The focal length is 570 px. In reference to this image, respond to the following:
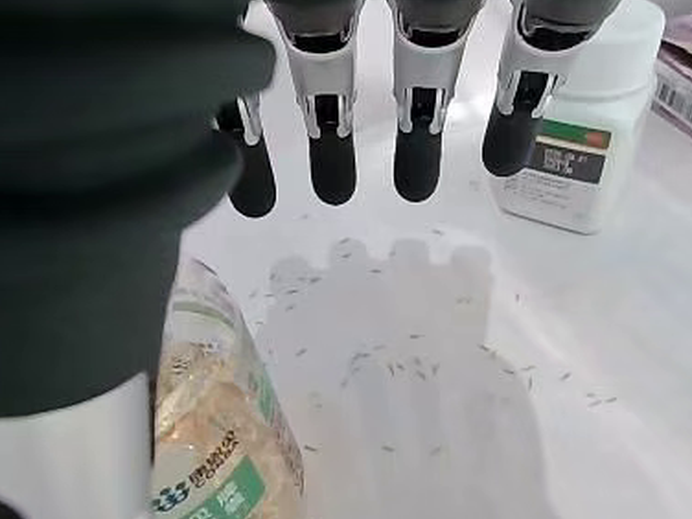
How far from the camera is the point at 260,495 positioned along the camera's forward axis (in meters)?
0.12

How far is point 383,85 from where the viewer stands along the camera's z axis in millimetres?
246

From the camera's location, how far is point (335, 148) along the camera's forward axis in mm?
143

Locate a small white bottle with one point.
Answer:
[588,127]

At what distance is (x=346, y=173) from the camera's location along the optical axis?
0.490 feet
